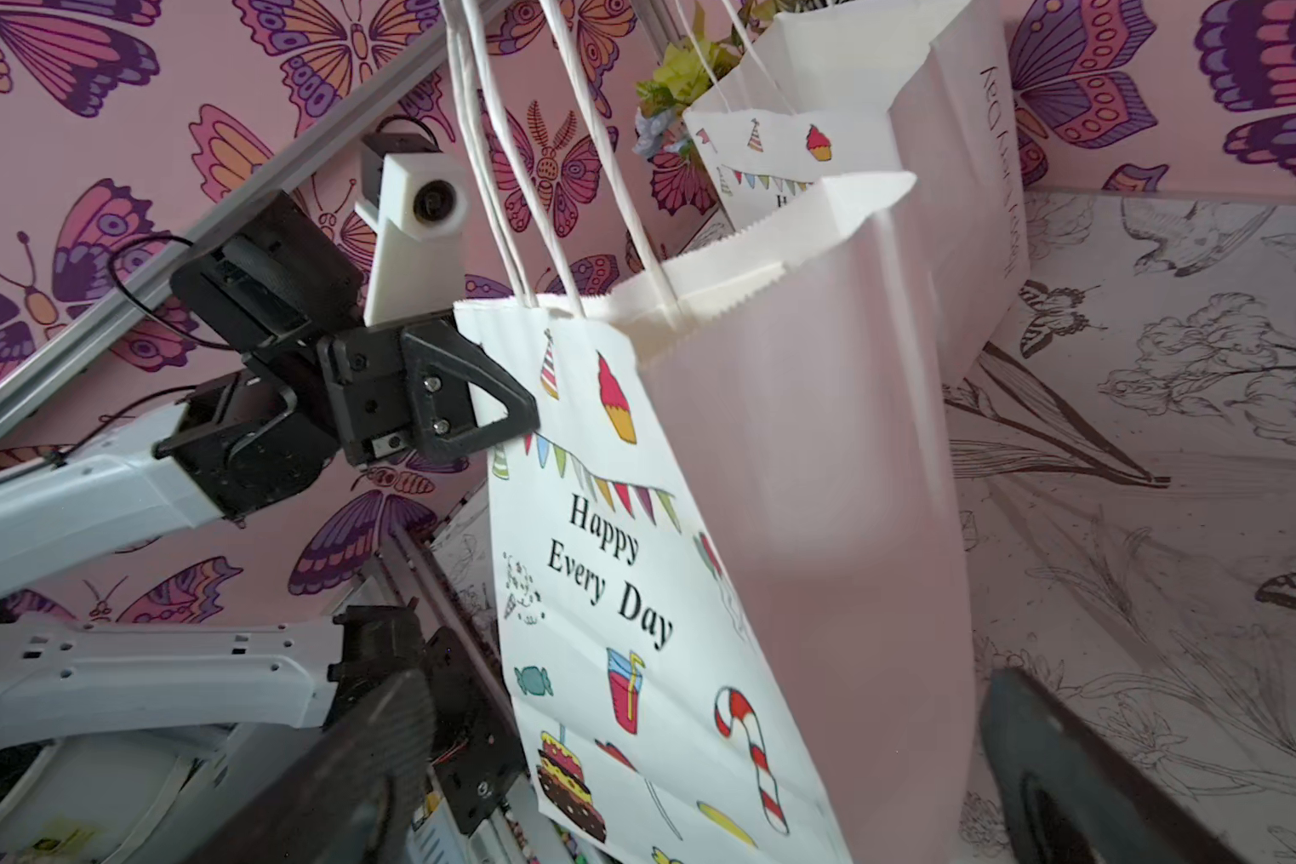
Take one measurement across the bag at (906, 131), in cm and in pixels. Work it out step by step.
Actual size ≈ 27.7 cm
Endpoints: (768, 29), (1024, 217)
Size in pixels = √((1024 - 768)² + (217 - 29)²) = 318 px
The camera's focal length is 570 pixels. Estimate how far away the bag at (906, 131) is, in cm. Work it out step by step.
Depth = focal length × actual size / size in pixels = 570 × 27.7 / 318 = 49.7 cm
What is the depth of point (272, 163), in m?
0.591
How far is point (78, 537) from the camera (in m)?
0.356
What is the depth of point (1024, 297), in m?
0.555
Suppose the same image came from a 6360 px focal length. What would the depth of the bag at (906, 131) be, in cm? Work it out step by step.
Depth = focal length × actual size / size in pixels = 6360 × 27.7 / 318 = 554.0 cm
